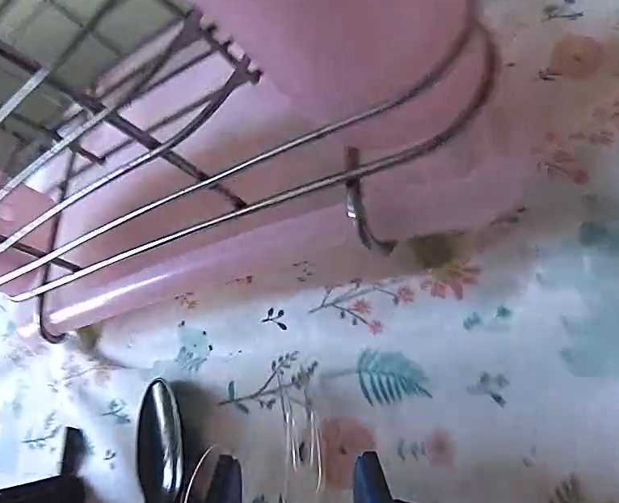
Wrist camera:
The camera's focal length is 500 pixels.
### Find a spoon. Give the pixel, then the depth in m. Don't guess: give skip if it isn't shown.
(162, 433), 0.175 meters

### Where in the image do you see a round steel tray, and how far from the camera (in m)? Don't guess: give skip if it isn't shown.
skip

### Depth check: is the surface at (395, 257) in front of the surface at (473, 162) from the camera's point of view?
nope

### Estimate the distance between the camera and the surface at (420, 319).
About 0.151 meters from the camera.

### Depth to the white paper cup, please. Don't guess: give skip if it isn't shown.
skip

